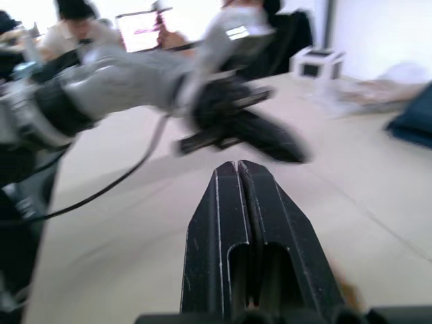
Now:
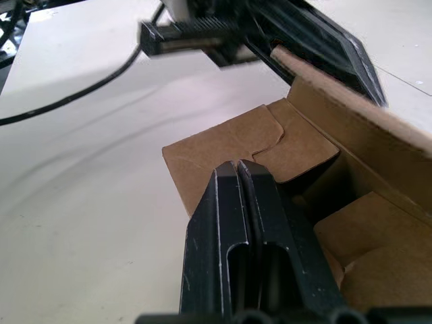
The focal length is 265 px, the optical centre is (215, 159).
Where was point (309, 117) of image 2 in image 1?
hidden
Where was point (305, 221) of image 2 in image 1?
on the gripper
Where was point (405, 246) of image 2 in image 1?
out of view
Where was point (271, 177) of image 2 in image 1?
on the gripper
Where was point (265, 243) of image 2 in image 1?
on the gripper
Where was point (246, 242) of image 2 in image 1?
on the gripper
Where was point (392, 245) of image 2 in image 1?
out of view
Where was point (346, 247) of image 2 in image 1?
out of view
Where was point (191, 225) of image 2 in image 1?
on the gripper
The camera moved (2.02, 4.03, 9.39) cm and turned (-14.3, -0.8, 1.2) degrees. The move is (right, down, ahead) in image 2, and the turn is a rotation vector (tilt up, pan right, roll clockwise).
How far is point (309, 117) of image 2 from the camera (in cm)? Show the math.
Same point in image 1: hidden, so can't triangulate
Depth by eye ≈ 12.2 cm
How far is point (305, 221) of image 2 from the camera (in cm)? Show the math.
Same point in image 1: it moves with the camera, so can't triangulate
Depth by eye ≈ 6.5 cm
